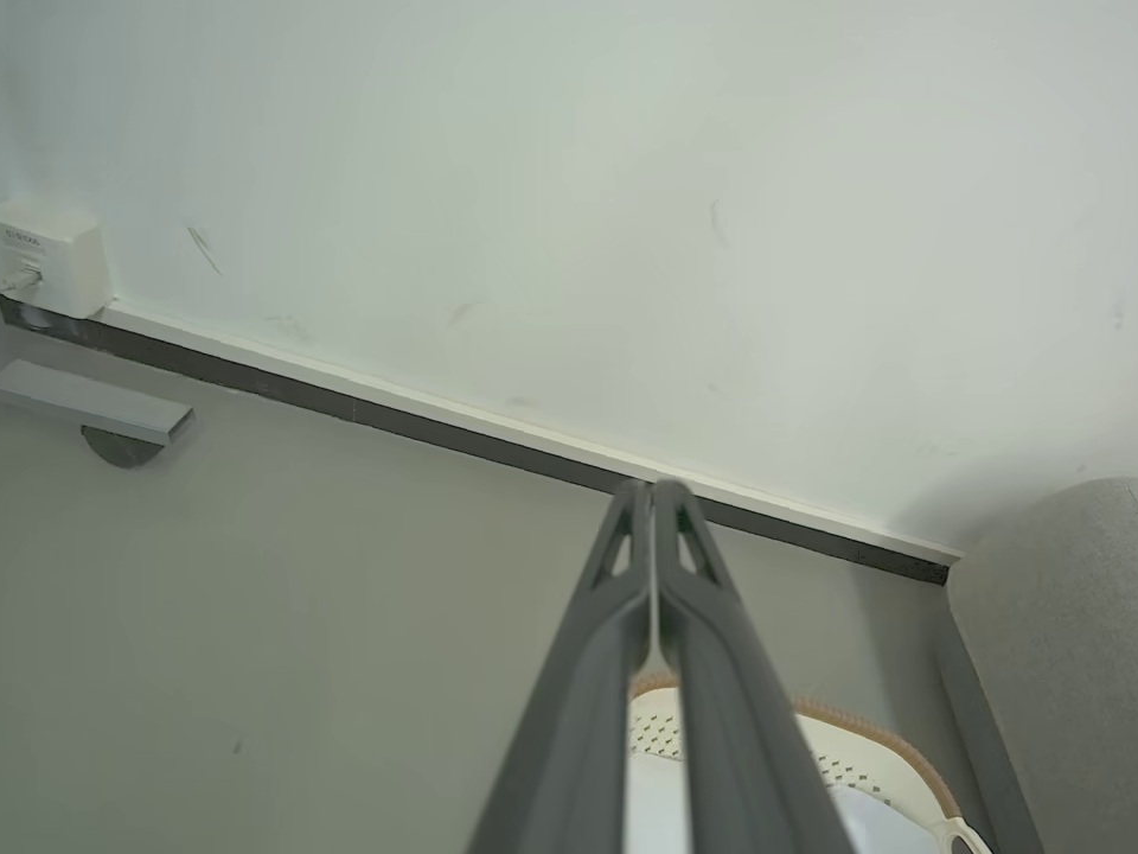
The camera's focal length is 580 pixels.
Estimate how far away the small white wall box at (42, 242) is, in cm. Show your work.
Actual span ≈ 11.0 cm
Edge pixels: (34, 199), (57, 312)
Span in pixels = sqrt((57 - 34)^2 + (312 - 199)^2) = 115 px
Distance = focal length * actual span / span in pixels = 580 * 11.0 / 115 = 55.5 cm
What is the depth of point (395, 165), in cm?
51.5
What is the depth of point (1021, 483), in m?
0.733
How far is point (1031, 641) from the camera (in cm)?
55.0
